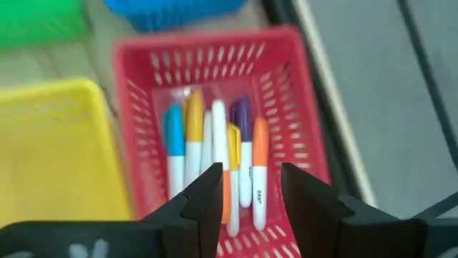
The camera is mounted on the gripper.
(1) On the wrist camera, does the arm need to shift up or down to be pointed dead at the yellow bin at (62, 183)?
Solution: down
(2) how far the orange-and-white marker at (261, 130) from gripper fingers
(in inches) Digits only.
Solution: 3.1
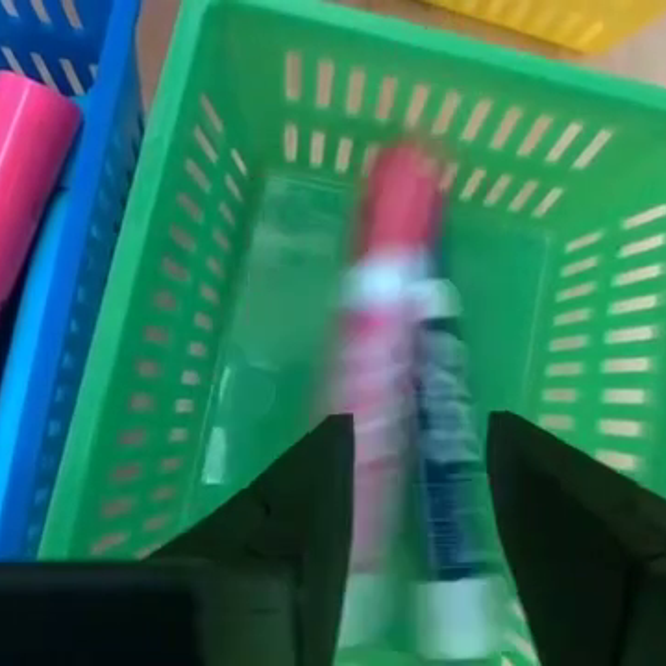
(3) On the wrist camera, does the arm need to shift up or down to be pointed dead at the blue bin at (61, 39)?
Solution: up
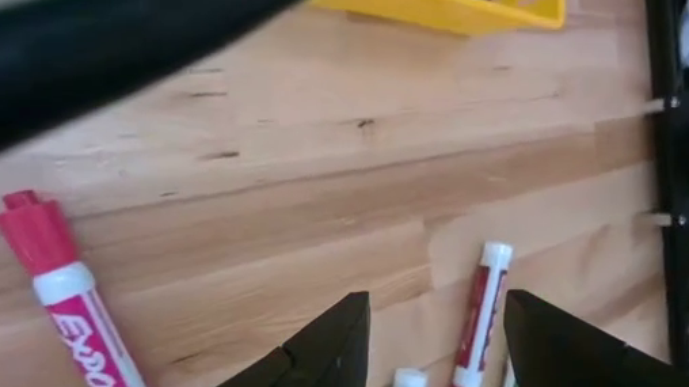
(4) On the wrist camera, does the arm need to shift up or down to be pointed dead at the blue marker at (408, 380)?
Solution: down
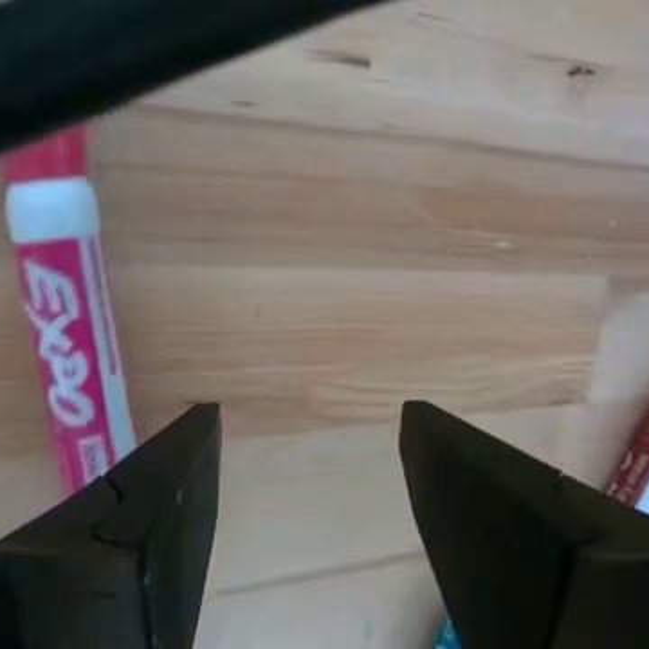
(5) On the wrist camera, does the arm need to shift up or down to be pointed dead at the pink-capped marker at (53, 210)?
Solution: up
